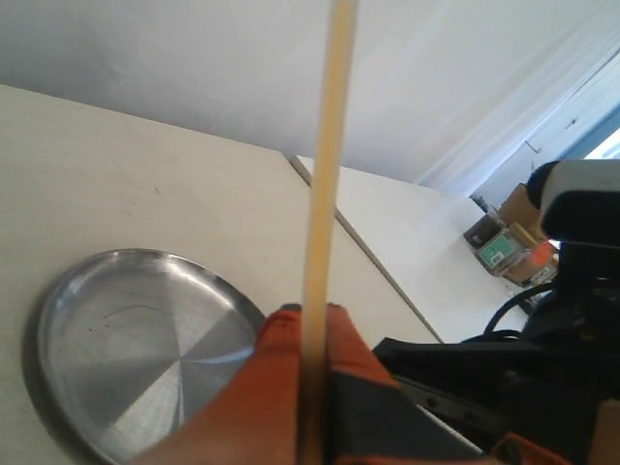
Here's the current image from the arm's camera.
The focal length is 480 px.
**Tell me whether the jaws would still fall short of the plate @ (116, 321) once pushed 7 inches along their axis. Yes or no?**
Yes.

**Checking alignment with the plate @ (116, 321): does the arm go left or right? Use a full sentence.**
From the hand's current position, the plate @ (116, 321) is to the left.

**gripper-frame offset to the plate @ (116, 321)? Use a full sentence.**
In the end effector's own frame, reaching the plate @ (116, 321) takes a move of 7.0 inches to the left, 6.9 inches down and 10.8 inches forward.

